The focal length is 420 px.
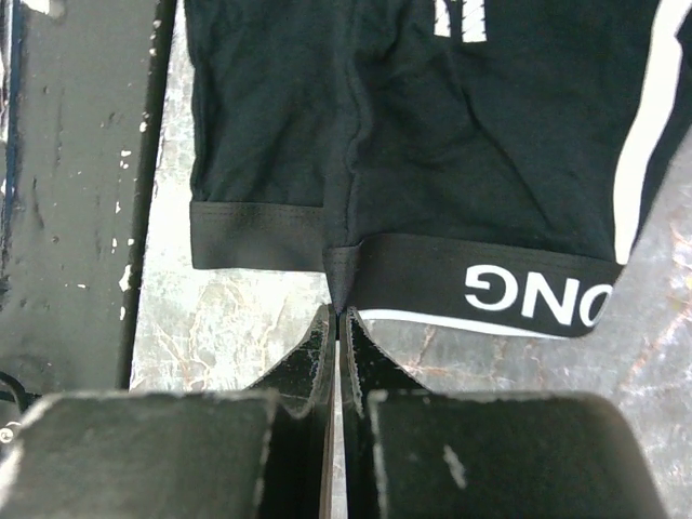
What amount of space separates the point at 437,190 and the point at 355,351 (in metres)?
0.103

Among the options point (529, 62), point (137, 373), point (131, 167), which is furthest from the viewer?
point (137, 373)

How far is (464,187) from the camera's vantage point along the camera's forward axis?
0.600 feet

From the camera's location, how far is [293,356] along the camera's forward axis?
0.100 meters

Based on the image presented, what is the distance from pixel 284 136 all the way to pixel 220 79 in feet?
0.123

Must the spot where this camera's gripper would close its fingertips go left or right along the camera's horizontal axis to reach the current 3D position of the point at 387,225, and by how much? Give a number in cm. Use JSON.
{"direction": "right", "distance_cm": 2.0}

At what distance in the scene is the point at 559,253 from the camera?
182 millimetres

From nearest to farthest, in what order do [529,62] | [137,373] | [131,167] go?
[529,62]
[131,167]
[137,373]

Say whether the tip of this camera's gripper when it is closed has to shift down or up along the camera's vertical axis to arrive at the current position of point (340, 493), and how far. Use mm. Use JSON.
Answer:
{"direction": "down", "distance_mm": 35}

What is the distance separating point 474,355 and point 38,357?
0.217m

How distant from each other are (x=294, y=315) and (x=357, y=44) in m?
0.122

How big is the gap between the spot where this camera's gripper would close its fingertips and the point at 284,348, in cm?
6.8

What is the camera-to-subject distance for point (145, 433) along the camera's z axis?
3.3 centimetres

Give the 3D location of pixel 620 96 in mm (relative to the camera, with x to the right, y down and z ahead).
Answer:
(114, -67, 172)

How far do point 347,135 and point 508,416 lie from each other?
0.153 m

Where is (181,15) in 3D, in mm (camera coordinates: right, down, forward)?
(-70, -106, 181)

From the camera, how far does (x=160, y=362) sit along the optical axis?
0.212m

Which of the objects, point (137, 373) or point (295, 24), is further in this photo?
point (137, 373)

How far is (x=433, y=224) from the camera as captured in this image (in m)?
0.184

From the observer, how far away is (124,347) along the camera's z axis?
21.1 cm

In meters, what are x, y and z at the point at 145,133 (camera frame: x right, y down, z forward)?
(-0.090, -0.058, 0.191)

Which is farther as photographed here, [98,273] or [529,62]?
[98,273]

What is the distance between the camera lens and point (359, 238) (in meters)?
0.171

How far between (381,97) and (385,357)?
11.8 centimetres

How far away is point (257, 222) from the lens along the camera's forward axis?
19.2 cm

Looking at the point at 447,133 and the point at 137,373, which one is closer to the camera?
the point at 447,133

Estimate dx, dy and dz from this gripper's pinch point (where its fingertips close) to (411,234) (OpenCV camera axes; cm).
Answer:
(3.1, -3.2, 3.3)
